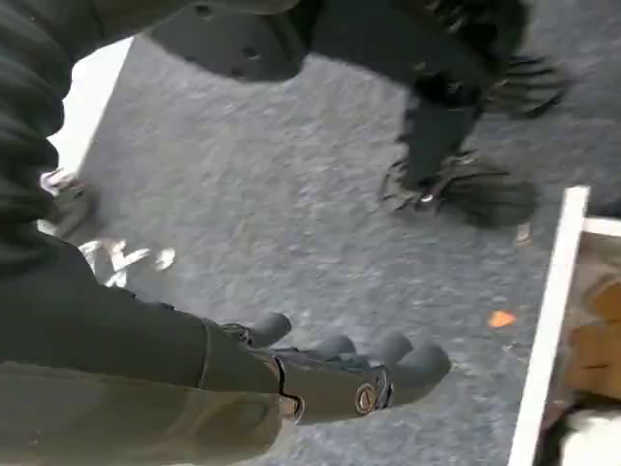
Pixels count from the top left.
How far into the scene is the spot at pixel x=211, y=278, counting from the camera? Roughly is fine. 0.97 m
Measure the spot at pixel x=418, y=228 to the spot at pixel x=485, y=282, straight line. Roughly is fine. 0.15 m
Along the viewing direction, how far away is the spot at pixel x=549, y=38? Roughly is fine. 0.69 m
